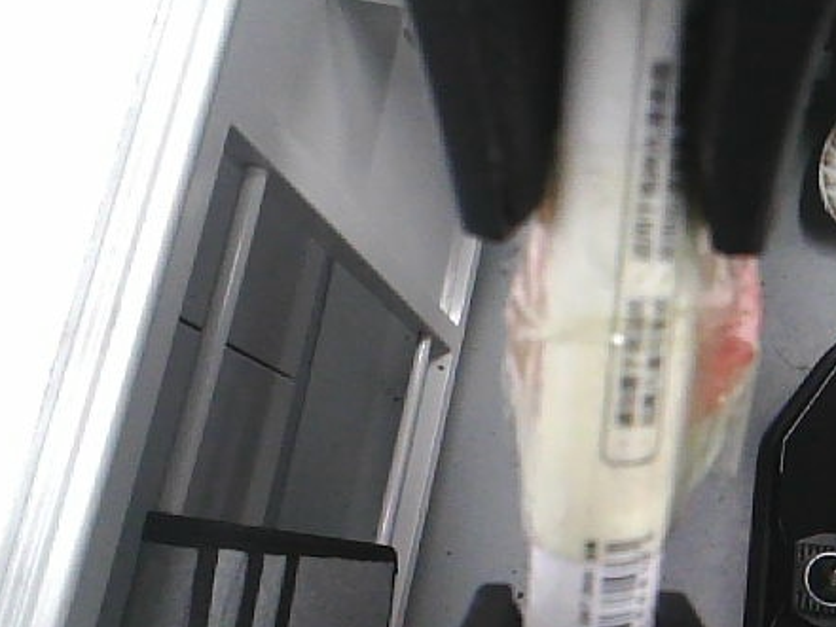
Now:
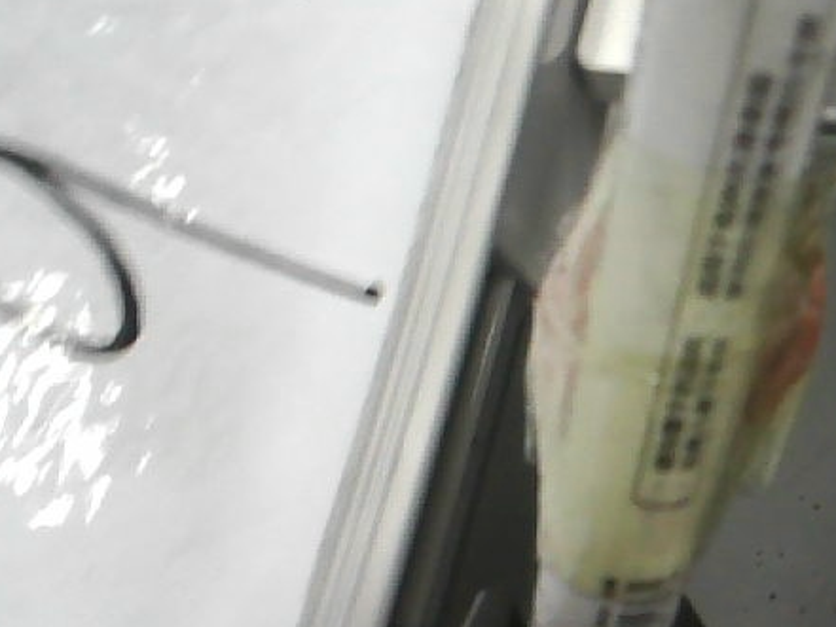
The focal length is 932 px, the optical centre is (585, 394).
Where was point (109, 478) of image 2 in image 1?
out of view
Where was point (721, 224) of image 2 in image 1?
moved
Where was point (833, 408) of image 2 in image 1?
hidden
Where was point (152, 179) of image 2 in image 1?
out of view
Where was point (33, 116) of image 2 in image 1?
out of view
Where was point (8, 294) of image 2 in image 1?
out of view
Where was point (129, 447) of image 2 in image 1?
out of view
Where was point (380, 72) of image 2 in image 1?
out of view
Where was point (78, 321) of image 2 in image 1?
out of view
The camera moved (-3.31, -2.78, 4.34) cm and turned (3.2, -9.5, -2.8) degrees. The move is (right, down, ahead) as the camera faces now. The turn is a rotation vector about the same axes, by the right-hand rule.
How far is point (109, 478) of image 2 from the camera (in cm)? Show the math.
In image 1: out of view, so can't triangulate
Depth ≈ 19.8 cm
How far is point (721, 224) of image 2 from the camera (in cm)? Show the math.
In image 1: it moved, so can't triangulate
Depth ≈ 6.8 cm
